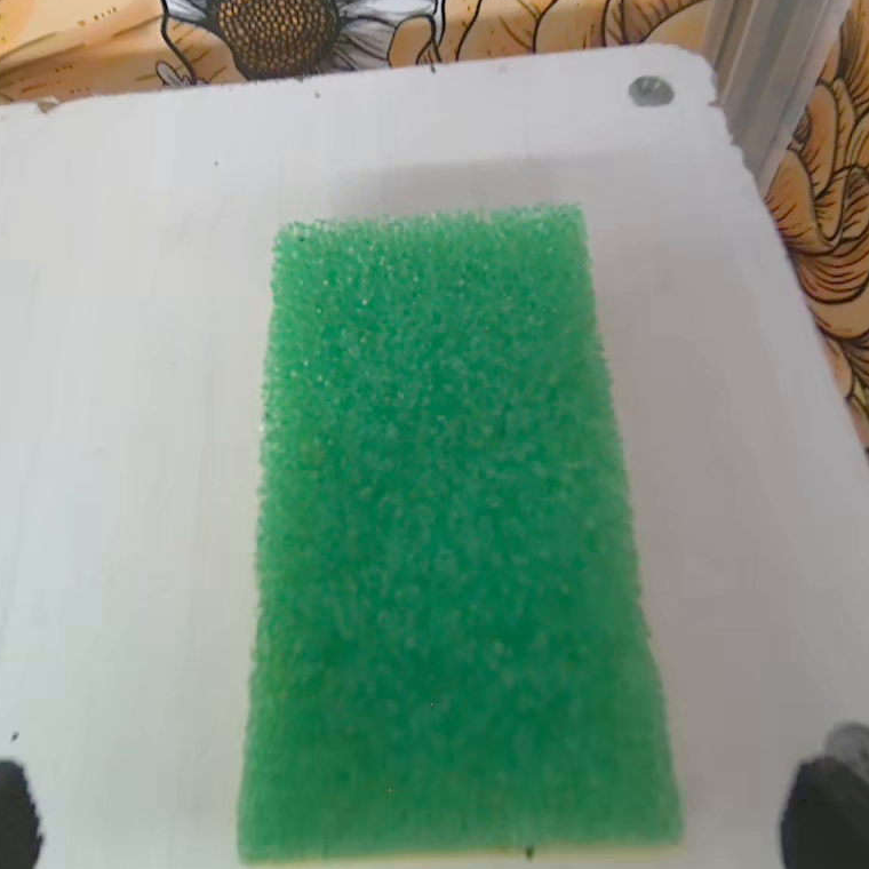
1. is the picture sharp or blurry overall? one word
blurry
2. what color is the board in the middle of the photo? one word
white
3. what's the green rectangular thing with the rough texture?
a sponge or scouring pad
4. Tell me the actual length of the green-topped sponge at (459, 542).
Around 10.7 cm, longest side.
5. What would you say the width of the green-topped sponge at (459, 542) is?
The green-topped sponge at (459, 542): about 6.3 cm.
